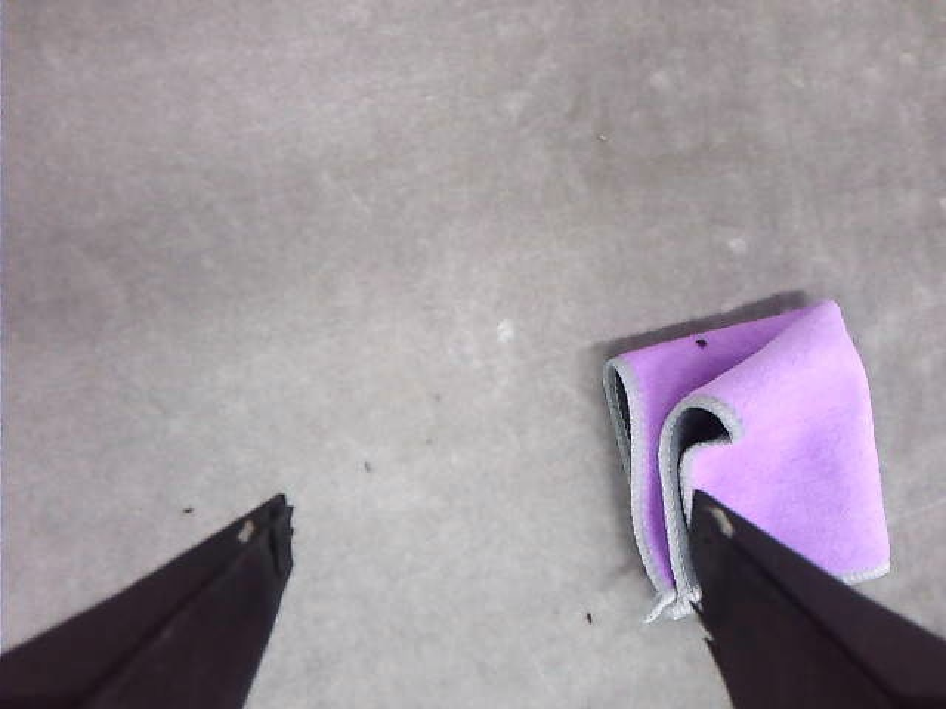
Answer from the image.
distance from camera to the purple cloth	12.6 inches
